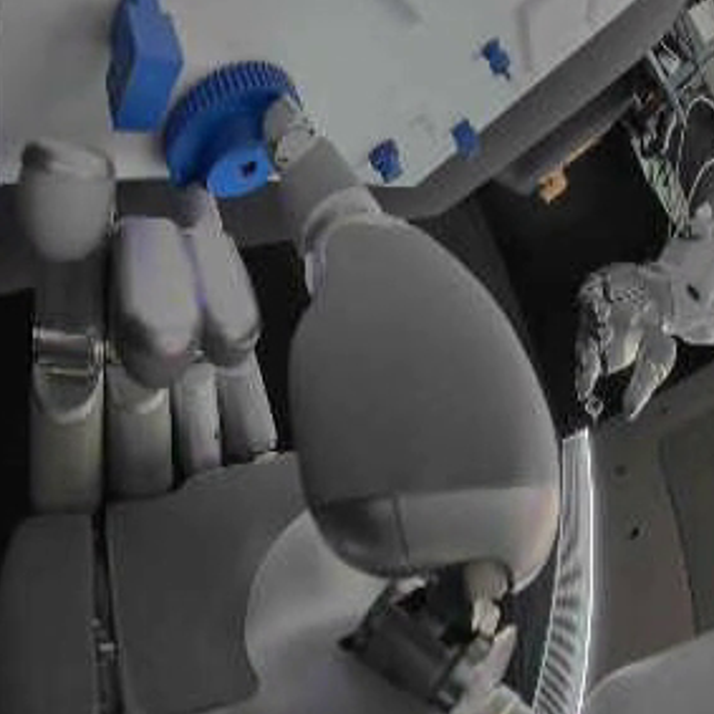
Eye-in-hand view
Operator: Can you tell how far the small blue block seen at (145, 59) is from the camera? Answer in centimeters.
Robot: 4.7 centimeters from the camera.
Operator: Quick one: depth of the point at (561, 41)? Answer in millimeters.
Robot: Roughly 192 millimeters from the viewpoint.
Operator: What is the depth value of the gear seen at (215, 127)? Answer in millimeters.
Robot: Somewhere near 100 millimeters.
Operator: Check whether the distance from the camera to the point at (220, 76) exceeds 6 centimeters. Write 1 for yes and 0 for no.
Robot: 1
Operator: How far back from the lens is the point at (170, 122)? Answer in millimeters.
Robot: Maybe 96 millimeters.
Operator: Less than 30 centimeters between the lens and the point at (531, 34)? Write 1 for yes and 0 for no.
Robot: 1
